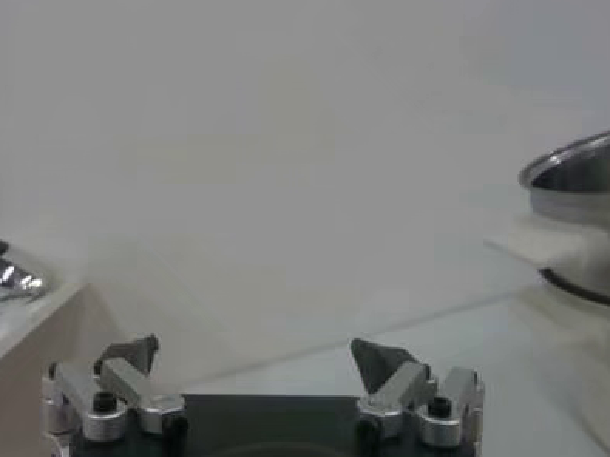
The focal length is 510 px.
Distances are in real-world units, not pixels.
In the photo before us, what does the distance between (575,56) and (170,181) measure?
1.780 ft

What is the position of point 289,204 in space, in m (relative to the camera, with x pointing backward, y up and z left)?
(-0.699, 0.033, 0.023)

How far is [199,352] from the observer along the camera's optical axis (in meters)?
0.734

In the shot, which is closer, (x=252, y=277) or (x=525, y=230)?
(x=525, y=230)

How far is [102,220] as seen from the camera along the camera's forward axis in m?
0.688

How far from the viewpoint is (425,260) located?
72.3 cm

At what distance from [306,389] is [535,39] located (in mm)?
524

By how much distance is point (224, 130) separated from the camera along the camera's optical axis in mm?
675

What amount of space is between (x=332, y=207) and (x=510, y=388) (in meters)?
0.301

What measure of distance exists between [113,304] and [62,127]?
262 millimetres

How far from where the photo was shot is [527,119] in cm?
69.2

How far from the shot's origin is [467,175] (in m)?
0.703

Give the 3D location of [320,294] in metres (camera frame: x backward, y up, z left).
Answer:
(-0.725, -0.092, -0.020)

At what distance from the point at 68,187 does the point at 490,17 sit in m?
0.599

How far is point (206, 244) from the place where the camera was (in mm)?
704

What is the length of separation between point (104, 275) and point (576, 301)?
577mm

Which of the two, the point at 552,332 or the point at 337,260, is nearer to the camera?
the point at 552,332

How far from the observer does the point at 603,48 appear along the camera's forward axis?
67.8 centimetres

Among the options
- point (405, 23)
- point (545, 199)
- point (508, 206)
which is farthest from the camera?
point (508, 206)

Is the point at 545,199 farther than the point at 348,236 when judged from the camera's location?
No

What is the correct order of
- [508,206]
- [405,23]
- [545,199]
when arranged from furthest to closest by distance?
[508,206] → [405,23] → [545,199]

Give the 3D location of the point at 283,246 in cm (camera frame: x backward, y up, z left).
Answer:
(-71.0, -2.5, 3.2)

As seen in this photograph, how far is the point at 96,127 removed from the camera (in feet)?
2.178
